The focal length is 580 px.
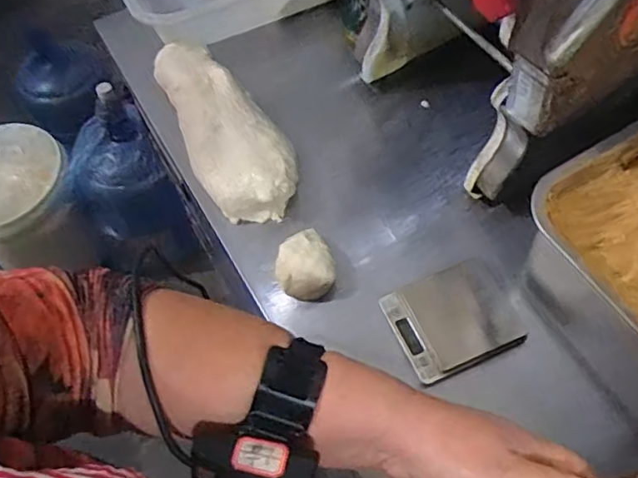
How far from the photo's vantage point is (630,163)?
1.936 ft

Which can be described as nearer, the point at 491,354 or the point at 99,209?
the point at 491,354

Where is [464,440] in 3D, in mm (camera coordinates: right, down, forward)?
(80, 112, 323)

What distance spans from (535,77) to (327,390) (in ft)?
1.088

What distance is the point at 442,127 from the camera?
2.546ft

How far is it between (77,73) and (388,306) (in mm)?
1102

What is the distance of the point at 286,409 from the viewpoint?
1.115 ft

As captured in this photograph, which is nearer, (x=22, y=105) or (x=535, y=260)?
(x=535, y=260)

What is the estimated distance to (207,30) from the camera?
0.837 meters

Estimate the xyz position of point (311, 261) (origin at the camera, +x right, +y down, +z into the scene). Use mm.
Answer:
(-8, 24, 640)

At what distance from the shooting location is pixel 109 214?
53.27 inches

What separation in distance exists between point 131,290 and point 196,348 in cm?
5.5

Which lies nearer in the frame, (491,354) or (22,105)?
(491,354)

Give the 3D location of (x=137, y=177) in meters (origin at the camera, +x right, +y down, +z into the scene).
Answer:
(-0.403, -0.135, 1.290)

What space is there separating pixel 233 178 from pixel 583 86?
38.3 centimetres

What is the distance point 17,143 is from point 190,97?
787mm

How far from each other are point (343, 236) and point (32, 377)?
50.6cm

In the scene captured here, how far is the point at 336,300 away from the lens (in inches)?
25.86

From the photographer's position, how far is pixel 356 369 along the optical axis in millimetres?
353

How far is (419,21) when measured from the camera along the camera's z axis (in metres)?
0.759

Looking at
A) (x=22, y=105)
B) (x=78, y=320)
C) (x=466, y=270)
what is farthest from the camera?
(x=22, y=105)

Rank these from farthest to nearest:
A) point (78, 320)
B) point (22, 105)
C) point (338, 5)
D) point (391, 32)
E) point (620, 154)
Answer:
1. point (22, 105)
2. point (338, 5)
3. point (391, 32)
4. point (620, 154)
5. point (78, 320)

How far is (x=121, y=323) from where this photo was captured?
13.45 inches
